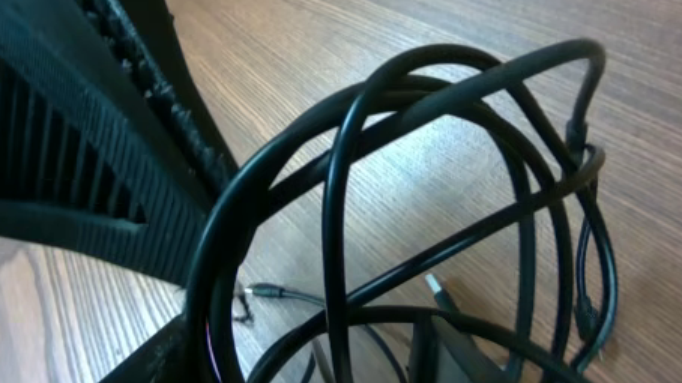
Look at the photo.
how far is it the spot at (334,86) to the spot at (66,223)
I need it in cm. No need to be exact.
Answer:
27 centimetres
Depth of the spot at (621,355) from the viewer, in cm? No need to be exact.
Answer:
22 centimetres
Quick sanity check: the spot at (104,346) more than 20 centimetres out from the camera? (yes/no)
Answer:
yes
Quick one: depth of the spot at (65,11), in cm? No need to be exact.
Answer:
8 centimetres
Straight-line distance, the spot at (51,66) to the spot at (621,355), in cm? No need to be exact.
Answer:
23 centimetres
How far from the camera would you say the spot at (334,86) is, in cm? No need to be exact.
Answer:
34 centimetres
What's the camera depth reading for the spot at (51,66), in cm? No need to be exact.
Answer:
8 centimetres
